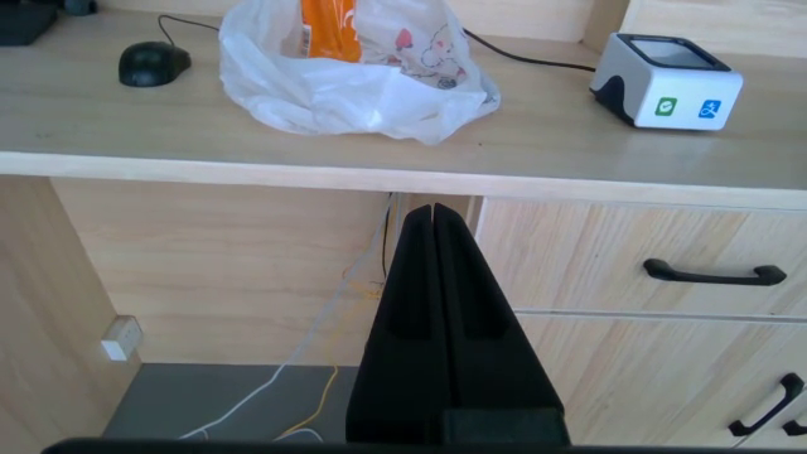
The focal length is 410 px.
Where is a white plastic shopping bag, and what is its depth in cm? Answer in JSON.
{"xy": [353, 76], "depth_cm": 25.4}
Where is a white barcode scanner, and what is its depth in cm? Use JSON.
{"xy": [666, 82], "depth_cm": 38.0}
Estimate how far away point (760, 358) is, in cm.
47.0
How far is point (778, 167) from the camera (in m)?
0.352
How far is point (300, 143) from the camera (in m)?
0.324
